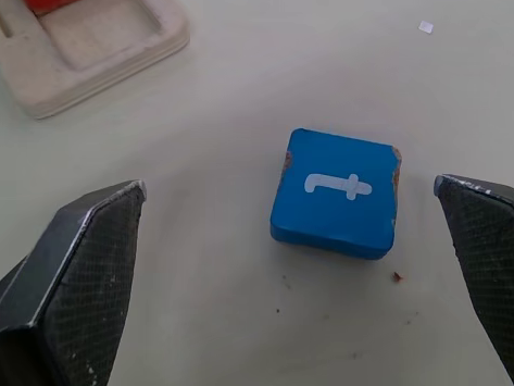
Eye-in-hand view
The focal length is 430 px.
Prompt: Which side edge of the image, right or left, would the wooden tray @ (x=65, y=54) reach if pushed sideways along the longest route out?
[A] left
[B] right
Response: B

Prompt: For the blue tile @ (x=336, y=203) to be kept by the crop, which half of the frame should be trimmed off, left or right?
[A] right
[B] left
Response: B

